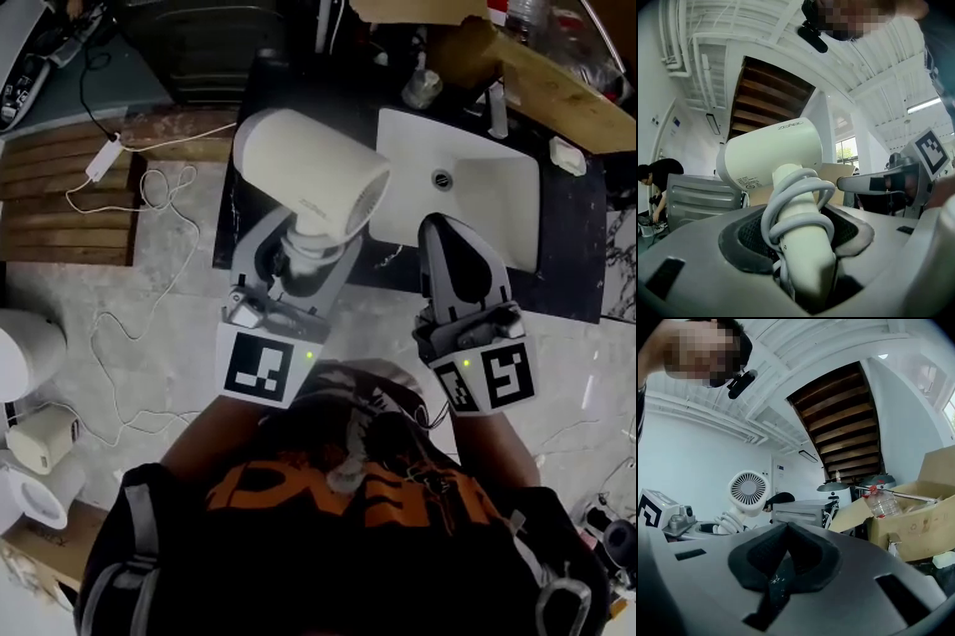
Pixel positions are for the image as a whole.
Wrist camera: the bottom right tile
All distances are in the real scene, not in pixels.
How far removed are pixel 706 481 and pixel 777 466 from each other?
5.823 feet

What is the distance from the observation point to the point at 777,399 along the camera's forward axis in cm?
115.7

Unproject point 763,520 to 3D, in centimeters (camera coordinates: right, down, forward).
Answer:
(-77.0, 101.9, 201.0)

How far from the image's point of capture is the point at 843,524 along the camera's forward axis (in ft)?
1.445

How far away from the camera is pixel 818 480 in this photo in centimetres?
425.9

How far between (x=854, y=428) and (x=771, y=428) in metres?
1.603

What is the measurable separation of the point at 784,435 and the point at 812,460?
155.9 centimetres

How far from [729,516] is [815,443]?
6.067ft

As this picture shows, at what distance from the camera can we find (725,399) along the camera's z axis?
1103 millimetres

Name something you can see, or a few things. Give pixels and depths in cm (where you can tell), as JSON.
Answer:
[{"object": "open brown cardboard box", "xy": [926, 517]}, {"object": "dark wooden staircase", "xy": [840, 417], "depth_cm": 127.4}, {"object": "clear plastic bottle", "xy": [880, 501]}]

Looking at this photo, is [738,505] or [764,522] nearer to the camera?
[738,505]

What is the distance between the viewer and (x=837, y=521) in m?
0.532

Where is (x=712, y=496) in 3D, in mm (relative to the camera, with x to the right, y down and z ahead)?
(-1526, 367, 1325)

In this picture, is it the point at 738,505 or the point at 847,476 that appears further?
the point at 847,476

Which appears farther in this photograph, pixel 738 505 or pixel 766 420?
pixel 766 420

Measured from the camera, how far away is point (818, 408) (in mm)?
1276

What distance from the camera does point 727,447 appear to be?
1641 mm

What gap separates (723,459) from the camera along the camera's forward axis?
5.164ft
